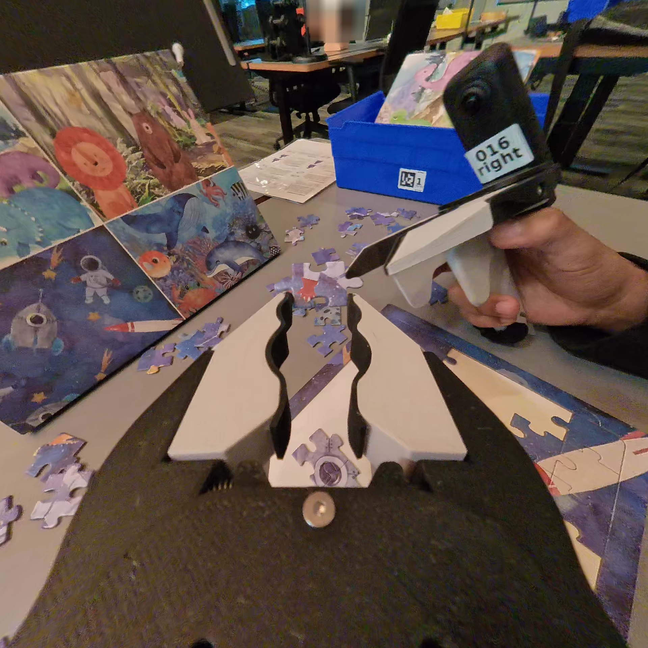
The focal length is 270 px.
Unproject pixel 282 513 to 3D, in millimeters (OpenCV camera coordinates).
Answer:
(-7, 34, 49)

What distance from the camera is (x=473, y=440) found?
0.218 ft

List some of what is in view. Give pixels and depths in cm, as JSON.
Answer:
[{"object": "paper sheet", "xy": [291, 171], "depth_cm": 55.6}, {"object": "blue bin", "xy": [385, 158], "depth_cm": 41.1}, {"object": "partly filled space puzzle board", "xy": [438, 336], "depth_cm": 25.9}, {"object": "propped picture panel", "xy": [105, 245], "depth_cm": 24.5}]

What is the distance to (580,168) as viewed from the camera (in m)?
1.989

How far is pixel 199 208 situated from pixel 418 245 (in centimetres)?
25.6

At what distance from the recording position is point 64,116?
223 mm

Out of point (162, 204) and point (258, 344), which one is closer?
point (258, 344)

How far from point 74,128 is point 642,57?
5.542 ft

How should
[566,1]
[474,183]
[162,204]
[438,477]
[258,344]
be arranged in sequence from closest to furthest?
[438,477]
[258,344]
[162,204]
[474,183]
[566,1]

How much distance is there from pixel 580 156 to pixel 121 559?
3232 millimetres

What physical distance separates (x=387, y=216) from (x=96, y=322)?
37.9 cm

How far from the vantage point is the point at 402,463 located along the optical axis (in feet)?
0.212

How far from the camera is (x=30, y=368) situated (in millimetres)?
217

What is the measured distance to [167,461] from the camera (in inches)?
2.43

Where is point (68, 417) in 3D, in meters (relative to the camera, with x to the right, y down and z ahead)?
(-0.217, 0.079, 0.230)

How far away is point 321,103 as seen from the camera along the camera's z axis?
2281mm

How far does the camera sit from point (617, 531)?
0.157 metres

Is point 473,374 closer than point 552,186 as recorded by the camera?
No
